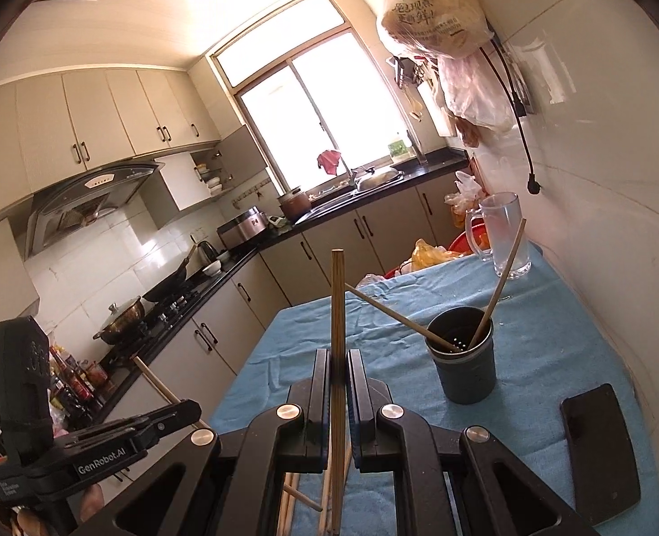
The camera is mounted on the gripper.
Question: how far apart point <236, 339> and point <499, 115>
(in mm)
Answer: 1495 millimetres

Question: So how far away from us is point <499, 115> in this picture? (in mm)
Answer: 502 millimetres

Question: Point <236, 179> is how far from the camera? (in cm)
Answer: 221.0 centimetres

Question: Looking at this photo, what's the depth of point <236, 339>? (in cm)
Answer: 140.4 centimetres

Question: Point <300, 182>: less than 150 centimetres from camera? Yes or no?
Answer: No

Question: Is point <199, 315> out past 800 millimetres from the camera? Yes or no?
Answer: Yes

